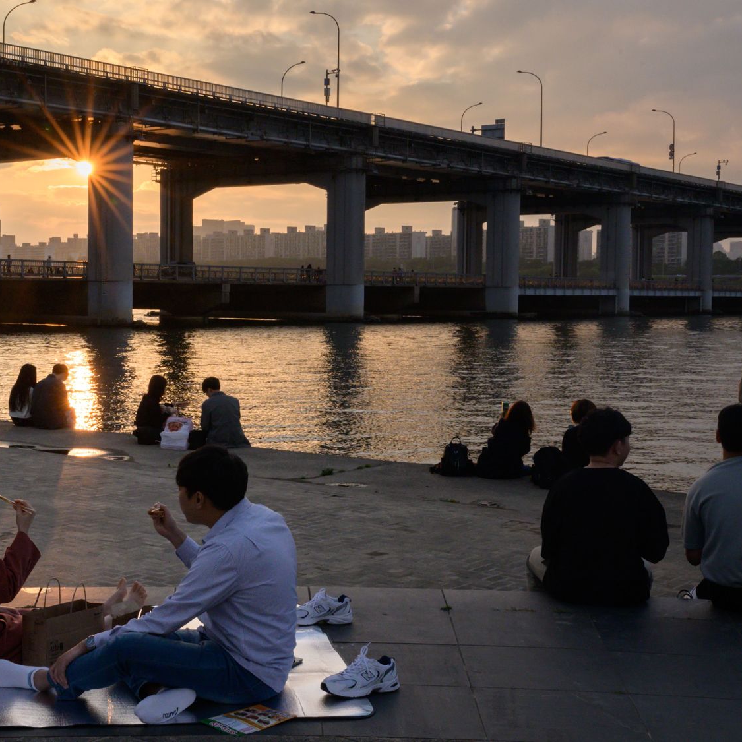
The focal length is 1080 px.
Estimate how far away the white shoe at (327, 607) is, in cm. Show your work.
Edges: (296, 611), (352, 609)
Real size parallel to the image plane ≈ 37.8 cm
Size in the image = sqrt((352 - 296)^2 + (611 - 609)^2) = 56 px
Distance from the camera = focal length * real size / size in the image = 1080 * 37.8 / 56 = 729.0 cm
